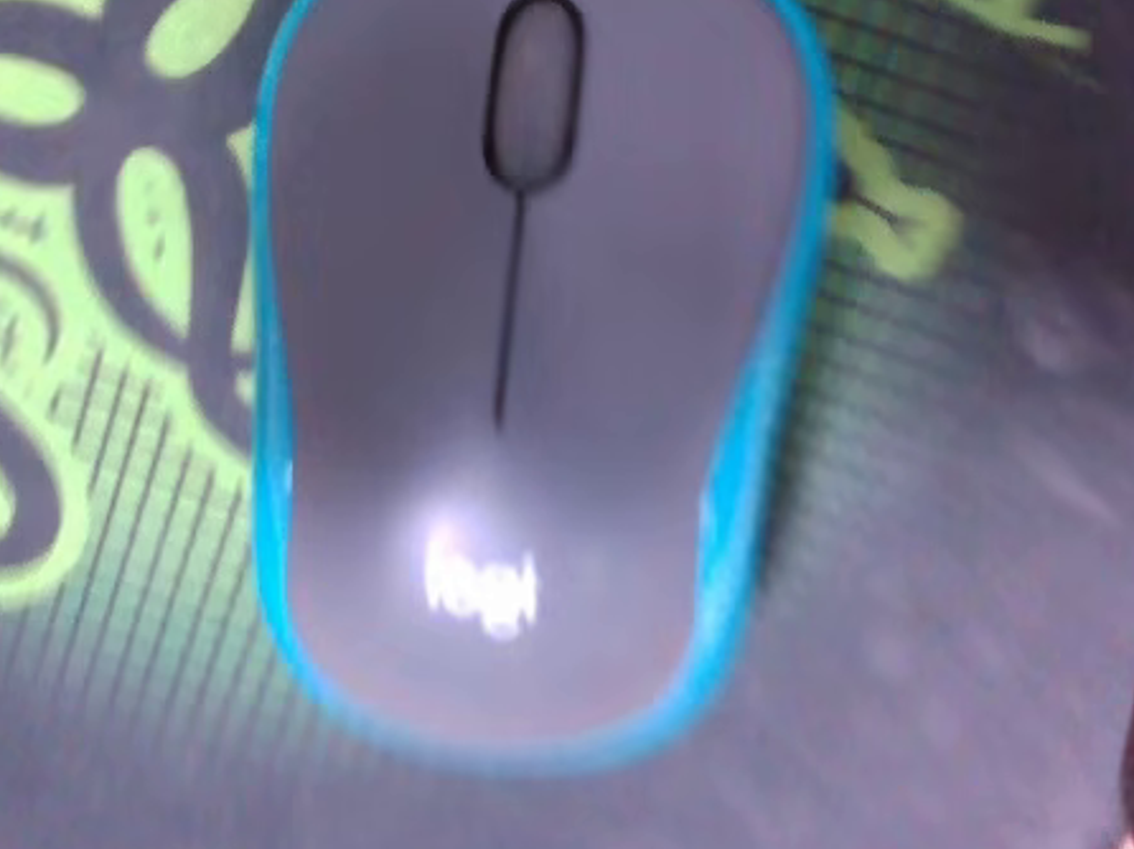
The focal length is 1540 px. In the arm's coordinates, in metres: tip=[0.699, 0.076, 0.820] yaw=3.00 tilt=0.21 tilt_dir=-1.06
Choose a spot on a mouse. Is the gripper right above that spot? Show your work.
Mouse: at (547, 166)
Going straight down, the gripper lands at: (499, 563)
Error right in the image ≈ 0.004 m
Error up in the image ≈ 0.041 m
Image right, in the arm's axes = (cos(yaw), sin(yaw)) = (cos(3.00), sin(3.00)) = (-0.990, 0.141)
Image up, in the arm's axes = (-sin(yaw), cos(yaw)) = (-0.141, -0.990)
Move = error right × image right + error up × image up = 0.004 × (-0.990, 0.141) + 0.041 × (-0.141, -0.990) = (-0.010, -0.040) m
New position = tip + move = (0.699, 0.076) + (-0.010, -0.040) = (0.689, 0.036) m
Length of the move = √((-0.010)² + (-0.040)²) = 0.041 m
Lined up (within 0.02 m)? 0.041 ≥ 0.02, so no
